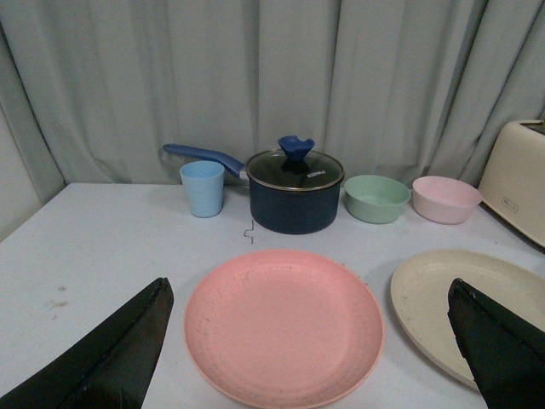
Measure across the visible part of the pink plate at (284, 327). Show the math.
Physical size ≈ 21.7 cm
Edge pixels: (184, 328), (383, 328)
Size in the image = 383 − 184 = 199 px
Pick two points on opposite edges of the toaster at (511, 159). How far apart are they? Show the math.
Physical size ≈ 18.7 cm
Edge pixels: (511, 122), (511, 225)
Size in the image = 225 − 122 = 103 px
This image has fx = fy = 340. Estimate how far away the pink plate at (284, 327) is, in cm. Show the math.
Depth = focal length × physical size / size in the image = 340 × 21.7 / 199 = 37.1 cm
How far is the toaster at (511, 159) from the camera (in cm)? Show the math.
Depth = focal length × physical size / size in the image = 340 × 18.7 / 103 = 61.7 cm
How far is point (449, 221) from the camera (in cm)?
61.1
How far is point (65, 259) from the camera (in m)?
0.517
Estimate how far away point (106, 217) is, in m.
0.622
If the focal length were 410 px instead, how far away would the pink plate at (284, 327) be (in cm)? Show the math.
Depth = focal length × physical size / size in the image = 410 × 21.7 / 199 = 44.7 cm
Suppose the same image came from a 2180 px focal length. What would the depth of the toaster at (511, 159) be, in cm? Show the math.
Depth = focal length × physical size / size in the image = 2180 × 18.7 / 103 = 395.8 cm
